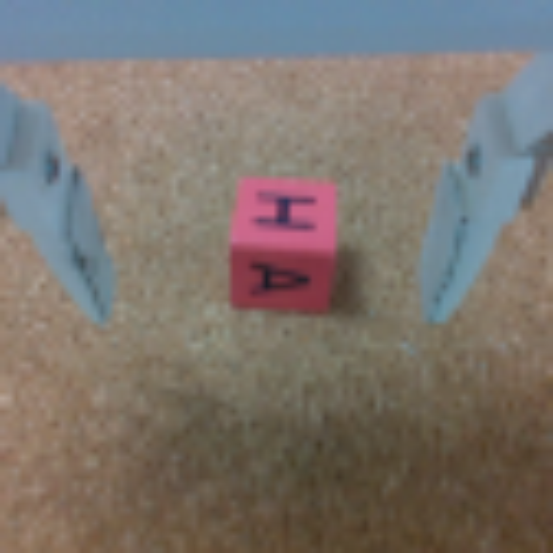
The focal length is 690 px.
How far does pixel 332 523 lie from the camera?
201 millimetres

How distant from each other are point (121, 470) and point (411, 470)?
0.09 meters

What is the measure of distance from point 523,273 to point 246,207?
0.365ft

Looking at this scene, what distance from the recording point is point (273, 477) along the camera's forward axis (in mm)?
210

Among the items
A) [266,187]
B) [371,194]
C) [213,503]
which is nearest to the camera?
[213,503]

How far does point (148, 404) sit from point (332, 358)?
0.209 feet

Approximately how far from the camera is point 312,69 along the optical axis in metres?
0.35

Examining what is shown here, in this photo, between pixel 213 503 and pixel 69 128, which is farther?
pixel 69 128

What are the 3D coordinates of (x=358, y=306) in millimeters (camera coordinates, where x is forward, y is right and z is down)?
(254, 28, 11)

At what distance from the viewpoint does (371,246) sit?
0.27 m

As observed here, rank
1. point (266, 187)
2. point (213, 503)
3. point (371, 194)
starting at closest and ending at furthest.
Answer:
point (213, 503) < point (266, 187) < point (371, 194)

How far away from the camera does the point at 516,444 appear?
22.1cm

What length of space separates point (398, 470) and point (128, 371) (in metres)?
0.09

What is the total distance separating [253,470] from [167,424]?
3.1 cm

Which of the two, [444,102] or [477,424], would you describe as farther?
[444,102]

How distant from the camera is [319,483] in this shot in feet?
0.69

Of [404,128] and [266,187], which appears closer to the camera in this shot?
[266,187]

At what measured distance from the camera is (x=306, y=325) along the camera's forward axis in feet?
0.81

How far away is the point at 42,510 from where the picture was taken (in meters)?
0.20

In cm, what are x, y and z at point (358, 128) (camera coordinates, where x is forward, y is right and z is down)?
(31.9, 3.5, -6.9)

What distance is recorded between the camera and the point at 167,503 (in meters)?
0.20

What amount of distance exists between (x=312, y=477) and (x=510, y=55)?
0.25m

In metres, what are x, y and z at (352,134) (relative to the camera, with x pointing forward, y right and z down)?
(0.315, 0.031, -0.065)
